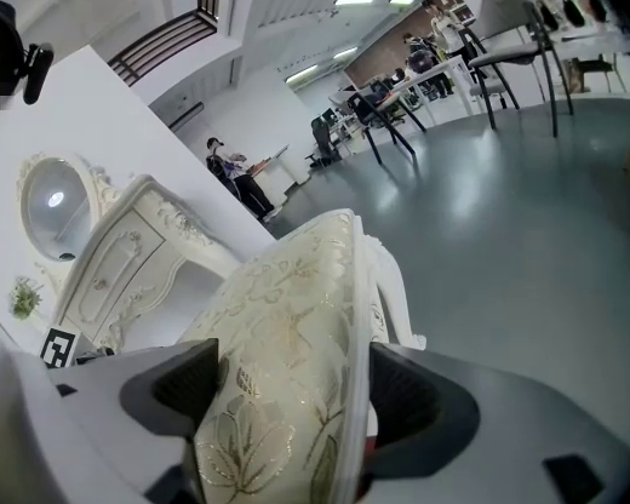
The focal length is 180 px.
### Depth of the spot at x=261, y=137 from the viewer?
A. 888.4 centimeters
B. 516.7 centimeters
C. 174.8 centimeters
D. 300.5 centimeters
D

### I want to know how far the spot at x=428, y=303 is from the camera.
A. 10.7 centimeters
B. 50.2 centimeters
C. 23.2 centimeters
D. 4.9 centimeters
B

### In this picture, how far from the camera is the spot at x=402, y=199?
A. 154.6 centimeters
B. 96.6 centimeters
B

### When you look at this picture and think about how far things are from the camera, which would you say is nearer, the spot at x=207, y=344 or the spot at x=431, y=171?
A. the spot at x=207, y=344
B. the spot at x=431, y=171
A

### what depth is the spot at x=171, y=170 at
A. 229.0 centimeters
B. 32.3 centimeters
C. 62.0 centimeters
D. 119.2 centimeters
C

